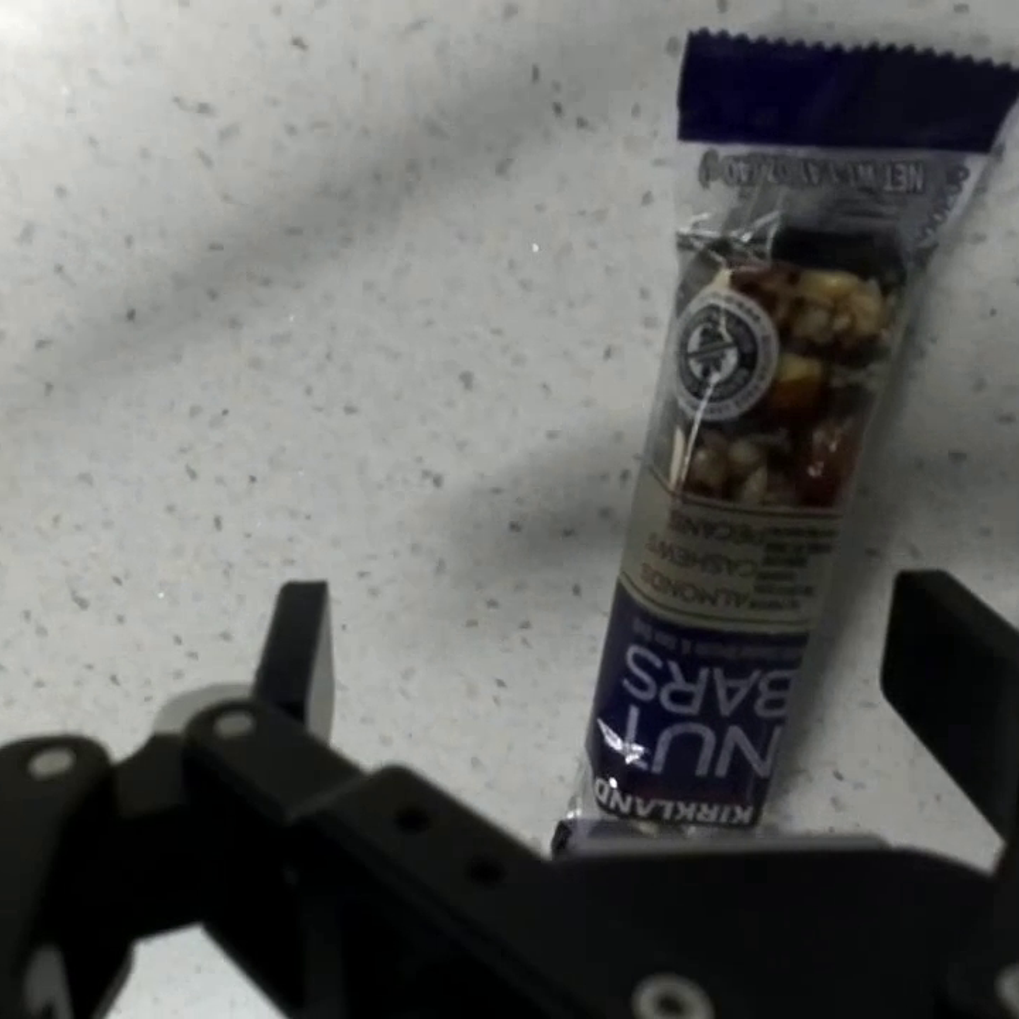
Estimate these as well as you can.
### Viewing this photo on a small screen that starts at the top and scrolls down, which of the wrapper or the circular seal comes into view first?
the wrapper

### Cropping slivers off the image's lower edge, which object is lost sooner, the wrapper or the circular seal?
the circular seal

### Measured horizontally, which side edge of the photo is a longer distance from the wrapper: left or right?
left

